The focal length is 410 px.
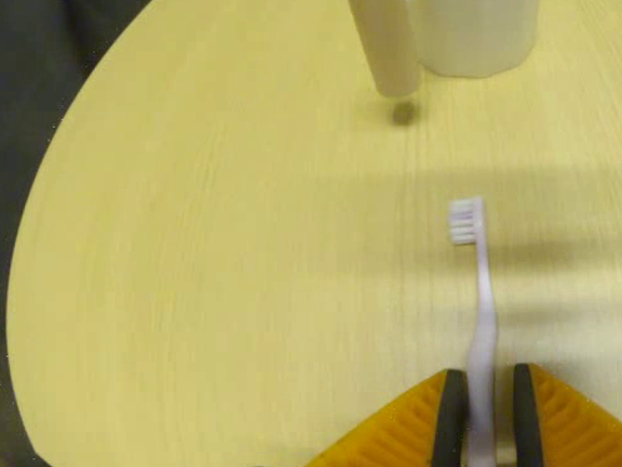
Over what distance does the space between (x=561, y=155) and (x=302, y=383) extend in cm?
16.9

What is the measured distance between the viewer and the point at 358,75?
229 mm

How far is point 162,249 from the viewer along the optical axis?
0.785 feet

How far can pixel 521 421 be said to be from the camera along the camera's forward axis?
9.4 centimetres

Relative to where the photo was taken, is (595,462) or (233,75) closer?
(595,462)

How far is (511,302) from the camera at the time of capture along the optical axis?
5.53 inches

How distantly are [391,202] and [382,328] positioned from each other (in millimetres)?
66

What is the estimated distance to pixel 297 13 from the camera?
300mm

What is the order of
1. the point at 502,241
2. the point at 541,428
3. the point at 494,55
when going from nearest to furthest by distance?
the point at 541,428 → the point at 502,241 → the point at 494,55

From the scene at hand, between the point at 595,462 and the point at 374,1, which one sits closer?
the point at 595,462

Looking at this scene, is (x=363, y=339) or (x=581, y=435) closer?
(x=581, y=435)

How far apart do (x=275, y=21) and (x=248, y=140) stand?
0.154 meters

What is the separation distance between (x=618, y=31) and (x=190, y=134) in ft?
1.003

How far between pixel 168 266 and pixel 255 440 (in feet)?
0.392

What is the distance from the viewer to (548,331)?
0.423 feet

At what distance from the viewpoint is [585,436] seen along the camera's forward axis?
7.7cm

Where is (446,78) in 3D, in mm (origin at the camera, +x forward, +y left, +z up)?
(200, -71, 101)

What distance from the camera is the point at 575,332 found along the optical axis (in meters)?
0.124

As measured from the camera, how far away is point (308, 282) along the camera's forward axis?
184 millimetres

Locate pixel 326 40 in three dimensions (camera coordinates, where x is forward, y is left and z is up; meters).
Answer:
(0.261, 0.001, 0.156)

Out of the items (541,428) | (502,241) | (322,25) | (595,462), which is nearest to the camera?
(595,462)

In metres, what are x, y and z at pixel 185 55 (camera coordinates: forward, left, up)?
(0.349, 0.144, 0.187)

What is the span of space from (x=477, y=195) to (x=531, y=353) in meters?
0.082
